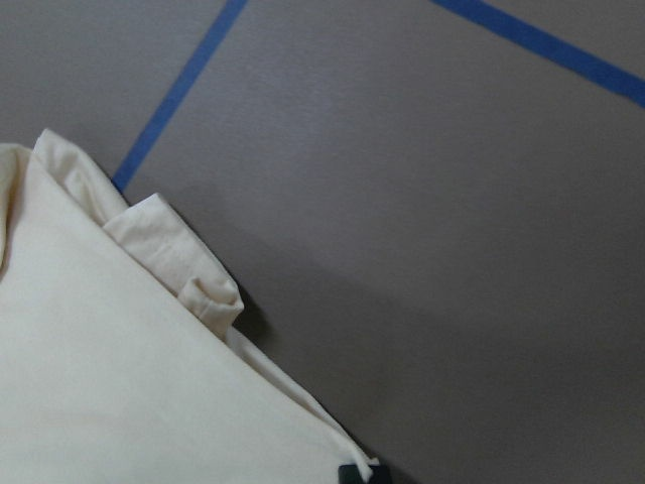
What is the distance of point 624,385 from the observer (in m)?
0.177

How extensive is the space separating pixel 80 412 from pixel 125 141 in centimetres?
13.6

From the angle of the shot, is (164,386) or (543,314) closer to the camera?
(543,314)

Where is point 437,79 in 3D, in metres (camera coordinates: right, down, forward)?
(0.051, -0.072, 0.207)

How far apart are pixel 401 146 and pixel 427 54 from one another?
0.043 metres

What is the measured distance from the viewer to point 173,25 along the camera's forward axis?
245 millimetres

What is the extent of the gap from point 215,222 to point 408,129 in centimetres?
10.1

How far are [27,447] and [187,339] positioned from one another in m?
0.102

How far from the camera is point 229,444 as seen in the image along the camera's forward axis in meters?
0.199

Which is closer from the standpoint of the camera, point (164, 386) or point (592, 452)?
point (592, 452)

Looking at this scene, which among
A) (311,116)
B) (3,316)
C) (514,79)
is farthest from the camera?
(3,316)

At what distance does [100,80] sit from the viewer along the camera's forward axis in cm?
25.3

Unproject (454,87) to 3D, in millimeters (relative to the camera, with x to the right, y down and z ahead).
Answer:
(57, -67, 205)

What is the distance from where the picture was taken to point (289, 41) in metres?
0.227

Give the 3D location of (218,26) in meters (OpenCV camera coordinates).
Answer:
(-0.054, -0.109, 0.238)

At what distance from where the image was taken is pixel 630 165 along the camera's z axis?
18.5 centimetres

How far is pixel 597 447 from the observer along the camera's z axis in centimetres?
17.8

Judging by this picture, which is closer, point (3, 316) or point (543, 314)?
point (543, 314)

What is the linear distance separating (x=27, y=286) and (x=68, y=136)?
8.3cm

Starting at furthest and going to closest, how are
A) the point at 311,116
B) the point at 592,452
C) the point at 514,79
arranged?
1. the point at 311,116
2. the point at 514,79
3. the point at 592,452

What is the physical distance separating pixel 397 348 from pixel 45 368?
173 mm

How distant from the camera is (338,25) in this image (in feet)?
0.727

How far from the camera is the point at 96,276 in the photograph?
0.745 ft
